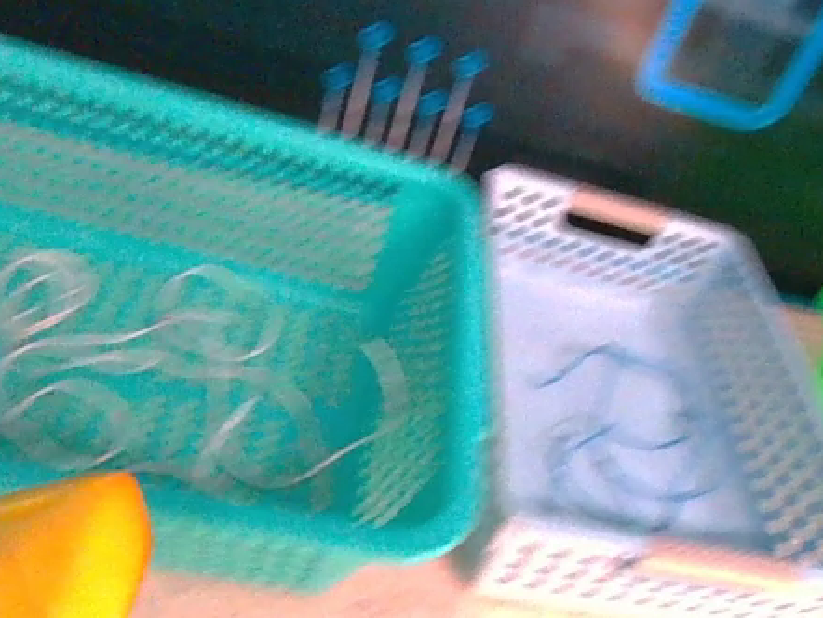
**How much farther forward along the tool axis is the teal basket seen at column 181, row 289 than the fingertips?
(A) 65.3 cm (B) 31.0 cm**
(B) 31.0 cm

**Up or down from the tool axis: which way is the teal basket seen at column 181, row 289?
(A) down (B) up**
(A) down

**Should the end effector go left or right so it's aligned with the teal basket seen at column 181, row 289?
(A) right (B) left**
(B) left

